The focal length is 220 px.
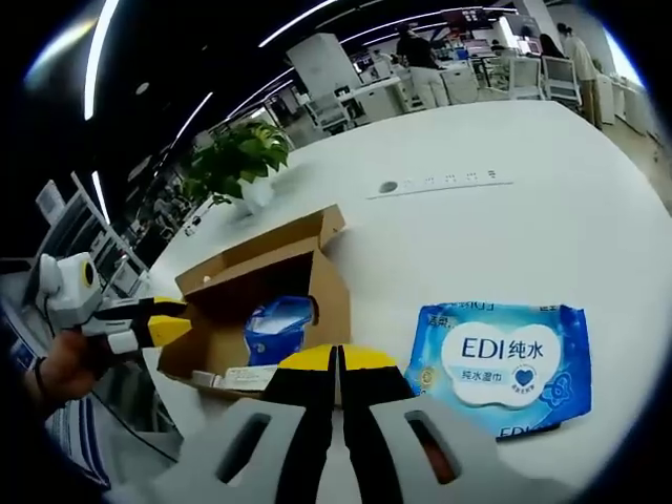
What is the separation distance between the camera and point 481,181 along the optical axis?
31.6cm

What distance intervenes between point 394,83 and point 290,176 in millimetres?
2607

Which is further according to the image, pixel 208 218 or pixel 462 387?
pixel 208 218

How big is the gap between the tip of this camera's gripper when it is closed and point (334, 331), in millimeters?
86

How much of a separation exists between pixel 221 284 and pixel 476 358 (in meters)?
0.322

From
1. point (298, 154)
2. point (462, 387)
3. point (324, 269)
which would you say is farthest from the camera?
point (298, 154)

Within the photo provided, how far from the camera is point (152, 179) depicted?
4.296 metres

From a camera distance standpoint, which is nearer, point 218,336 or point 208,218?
point 218,336

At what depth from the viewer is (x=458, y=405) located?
0.375 feet

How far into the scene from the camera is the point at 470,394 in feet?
0.374

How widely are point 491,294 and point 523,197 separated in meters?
0.184

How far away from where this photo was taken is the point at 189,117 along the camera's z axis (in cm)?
402.7

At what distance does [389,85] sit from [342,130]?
104.4 centimetres

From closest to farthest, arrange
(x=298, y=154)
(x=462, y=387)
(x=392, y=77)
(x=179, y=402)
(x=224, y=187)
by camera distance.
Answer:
(x=462, y=387), (x=179, y=402), (x=224, y=187), (x=298, y=154), (x=392, y=77)

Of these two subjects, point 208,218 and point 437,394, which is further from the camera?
point 208,218

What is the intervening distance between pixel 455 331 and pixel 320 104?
3.410 m

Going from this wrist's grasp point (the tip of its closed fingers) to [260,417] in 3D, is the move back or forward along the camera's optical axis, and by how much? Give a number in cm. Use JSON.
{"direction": "back", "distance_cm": 7.8}

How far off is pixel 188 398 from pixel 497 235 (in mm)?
565

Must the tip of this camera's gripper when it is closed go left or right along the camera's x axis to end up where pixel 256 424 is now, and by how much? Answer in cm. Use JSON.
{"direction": "left", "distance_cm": 3.5}

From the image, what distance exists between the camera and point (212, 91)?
3.826m

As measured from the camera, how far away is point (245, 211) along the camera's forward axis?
0.698m

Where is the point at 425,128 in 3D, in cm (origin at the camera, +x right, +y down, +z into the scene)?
(27.3, -36.8, 57.3)

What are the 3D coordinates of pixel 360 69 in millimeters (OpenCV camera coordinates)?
(552, -4171, 3927)

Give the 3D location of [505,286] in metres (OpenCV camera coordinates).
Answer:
(0.186, 0.042, 0.190)

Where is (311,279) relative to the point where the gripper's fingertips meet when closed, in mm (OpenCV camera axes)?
(-35, -26, 72)

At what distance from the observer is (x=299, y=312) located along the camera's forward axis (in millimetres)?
237

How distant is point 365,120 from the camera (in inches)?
114.21
